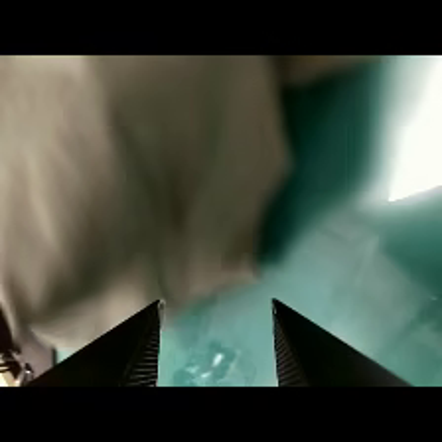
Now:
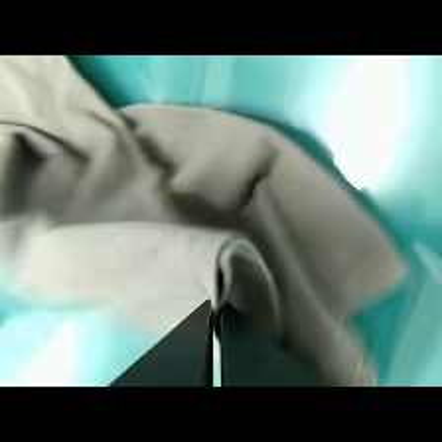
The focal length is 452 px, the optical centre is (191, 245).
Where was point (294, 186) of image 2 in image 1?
out of view
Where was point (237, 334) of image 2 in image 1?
on the gripper
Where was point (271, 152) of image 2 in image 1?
out of view
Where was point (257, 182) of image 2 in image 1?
out of view
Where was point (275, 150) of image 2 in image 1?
out of view
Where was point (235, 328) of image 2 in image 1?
on the gripper
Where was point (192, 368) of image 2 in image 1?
on the gripper
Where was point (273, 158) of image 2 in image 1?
out of view
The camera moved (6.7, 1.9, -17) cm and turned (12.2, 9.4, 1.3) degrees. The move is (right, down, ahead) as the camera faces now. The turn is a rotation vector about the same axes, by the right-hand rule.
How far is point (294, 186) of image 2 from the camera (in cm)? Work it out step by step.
Same point in image 1: out of view, so can't triangulate
Depth ≈ 22.4 cm
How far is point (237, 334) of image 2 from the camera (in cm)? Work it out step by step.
Same point in image 1: it moves with the camera, so can't triangulate
Depth ≈ 13.8 cm
